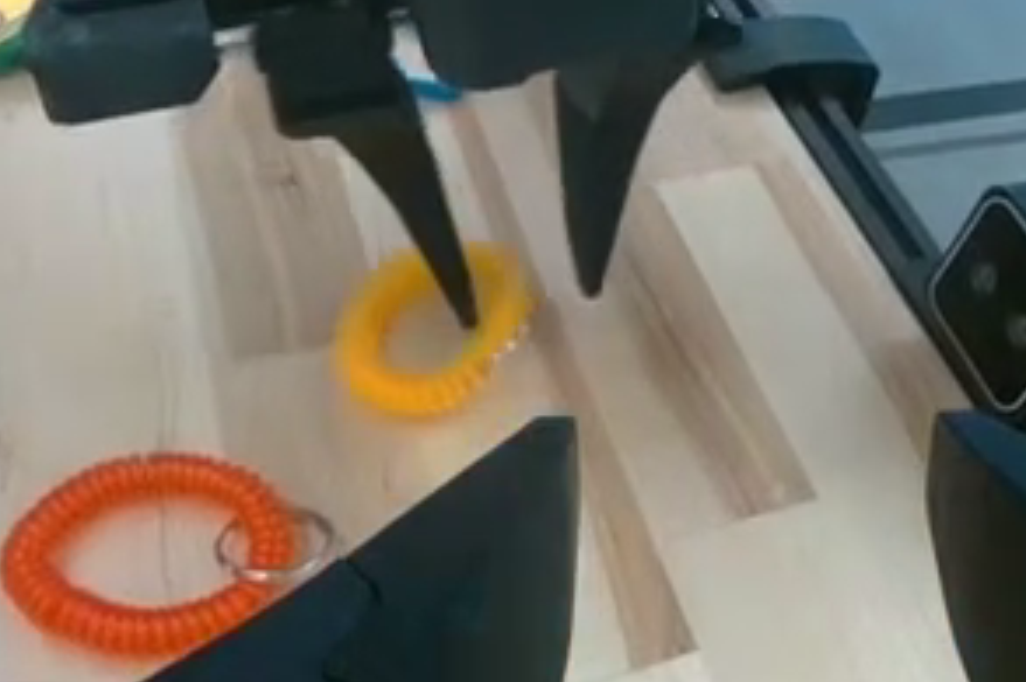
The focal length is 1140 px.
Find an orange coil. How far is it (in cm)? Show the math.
Position in the image: (117, 627)
Edges: (1, 556), (292, 556)
Size in pixels = 292 - 1 = 291 px
Actual size ≈ 5.7 cm
Distance from the camera = focal length · actual size / size in pixels = 1140 · 5.7 / 291 = 22.3 cm
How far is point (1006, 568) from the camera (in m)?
0.089
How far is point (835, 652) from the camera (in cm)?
24.9
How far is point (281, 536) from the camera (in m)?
0.241
